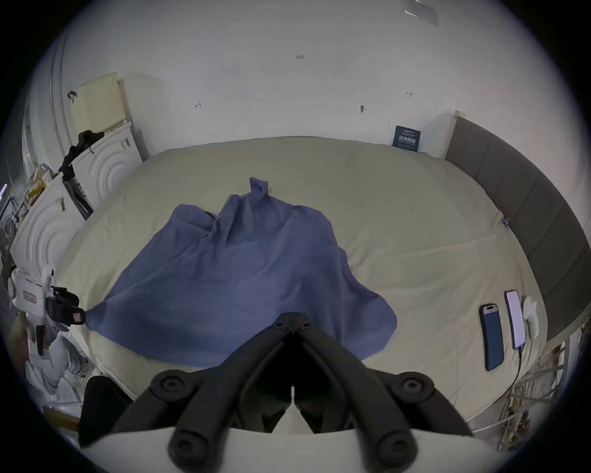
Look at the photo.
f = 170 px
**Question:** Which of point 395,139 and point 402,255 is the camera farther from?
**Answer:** Point 395,139 lies farther out.

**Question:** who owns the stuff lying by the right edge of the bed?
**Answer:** can't tell from the photo

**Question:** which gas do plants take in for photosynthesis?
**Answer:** carbon dioxide

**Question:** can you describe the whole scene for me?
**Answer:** a crumpled bluish-purple cloth or garment is spread over a beige bed-like surface, with a plain white wall behind it. two phones lie near the right edge by a grey padded panel, and white panels with rounded designs stand on the left. dark gripper parts stick in from the bottom, and another gripper is at the left edge by the cloth.

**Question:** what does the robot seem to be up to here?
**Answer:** probably spreading out or folding fabric

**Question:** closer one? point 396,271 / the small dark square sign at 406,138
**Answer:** Point 396,271.

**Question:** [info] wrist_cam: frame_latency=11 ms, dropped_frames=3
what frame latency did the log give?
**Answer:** the log gave a frame latency of 11 ms.

